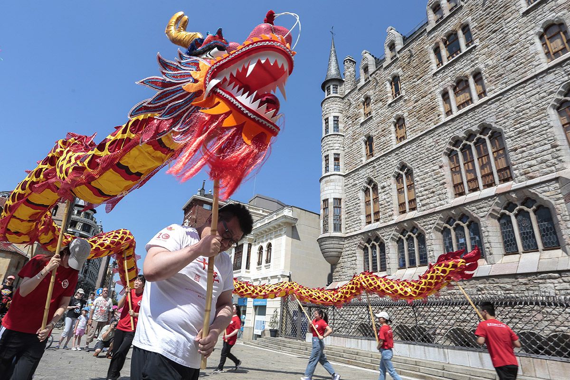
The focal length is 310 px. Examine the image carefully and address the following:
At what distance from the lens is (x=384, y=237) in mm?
15820

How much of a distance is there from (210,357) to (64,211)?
9.05 metres

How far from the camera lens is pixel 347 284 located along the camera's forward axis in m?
9.02

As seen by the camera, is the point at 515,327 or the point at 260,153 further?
the point at 515,327

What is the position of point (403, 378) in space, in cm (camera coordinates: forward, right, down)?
(775, 300, 479)

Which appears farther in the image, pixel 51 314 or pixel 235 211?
pixel 51 314

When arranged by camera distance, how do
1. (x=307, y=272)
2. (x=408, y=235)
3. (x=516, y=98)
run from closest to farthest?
(x=516, y=98), (x=408, y=235), (x=307, y=272)

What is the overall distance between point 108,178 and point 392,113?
17.3 meters

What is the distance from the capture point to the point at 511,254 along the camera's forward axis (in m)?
11.0

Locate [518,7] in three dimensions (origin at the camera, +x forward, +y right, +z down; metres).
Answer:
(12.71, 9.73, -7.60)

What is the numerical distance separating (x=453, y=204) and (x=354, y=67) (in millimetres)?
14232

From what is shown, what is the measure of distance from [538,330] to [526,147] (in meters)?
6.25

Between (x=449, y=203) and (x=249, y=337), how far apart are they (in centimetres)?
1543

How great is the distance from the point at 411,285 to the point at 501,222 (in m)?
6.65

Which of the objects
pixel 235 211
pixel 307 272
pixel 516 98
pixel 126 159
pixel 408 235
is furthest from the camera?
pixel 307 272

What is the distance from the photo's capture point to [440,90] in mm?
15133

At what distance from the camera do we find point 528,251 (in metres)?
10.5

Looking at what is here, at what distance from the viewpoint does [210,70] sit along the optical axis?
212cm

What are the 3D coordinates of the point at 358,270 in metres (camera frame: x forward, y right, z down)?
(16.88, 4.05, 4.42)

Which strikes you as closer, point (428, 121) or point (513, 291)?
point (513, 291)

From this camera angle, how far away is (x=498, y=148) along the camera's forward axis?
12.2 m

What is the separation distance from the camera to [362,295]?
15.4 meters

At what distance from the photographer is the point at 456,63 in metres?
14.7
